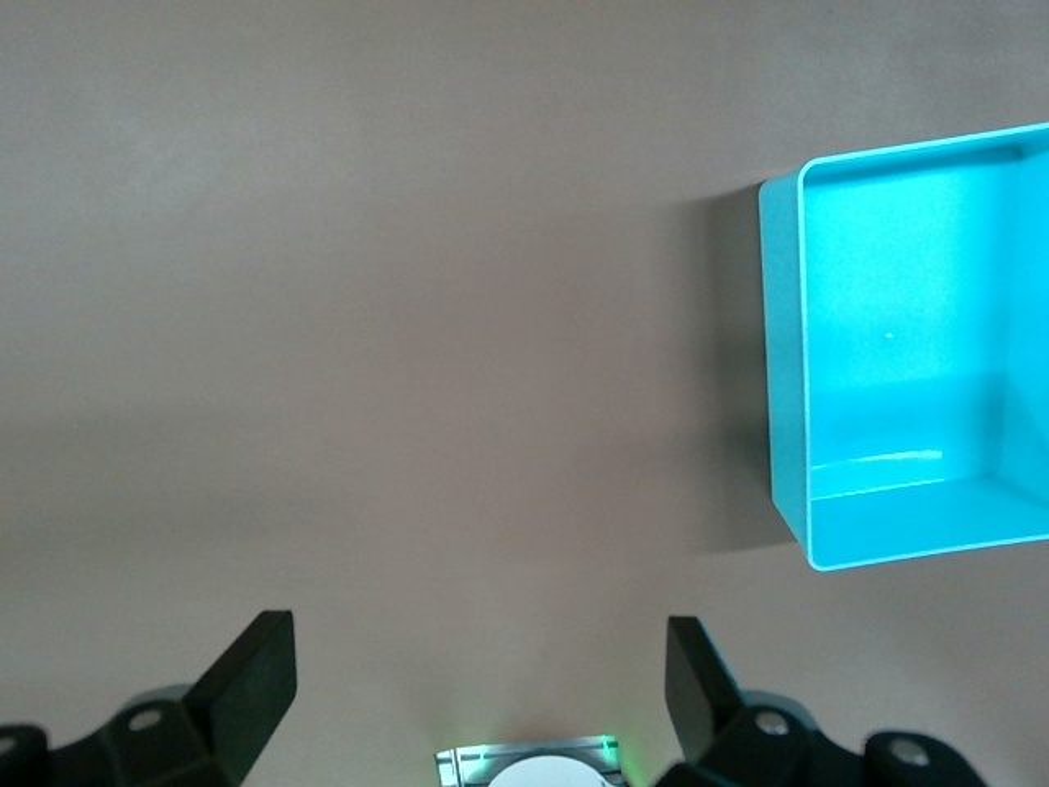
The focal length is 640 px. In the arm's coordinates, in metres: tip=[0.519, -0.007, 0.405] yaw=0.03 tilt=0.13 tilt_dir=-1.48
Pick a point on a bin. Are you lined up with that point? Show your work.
Bin: at (787, 410)
Where the gripper would land: (507, 348)
Offset right in the picture ≈ 0.237 m
Offset up in the picture ≈ -0.049 m
Picture right, in the arm's axes = (cos(yaw), sin(yaw)) = (cos(0.03), sin(0.03)) = (1.000, 0.030)
Picture up, in the arm's axes = (-sin(yaw), cos(yaw)) = (-0.030, 1.000)
Move = offset right × picture right + offset up × picture up = 0.237 × (1.000, 0.030) + (-0.049) × (-0.030, 1.000) = (0.238, -0.042) m
Goal = tip + move = (0.519, -0.007) + (0.238, -0.042) = (0.757, -0.049) m
Length of the move = √(0.238² + (-0.042)²) = 0.242 m
Lined up (within 0.02 m)? 0.242 ≥ 0.02, so no
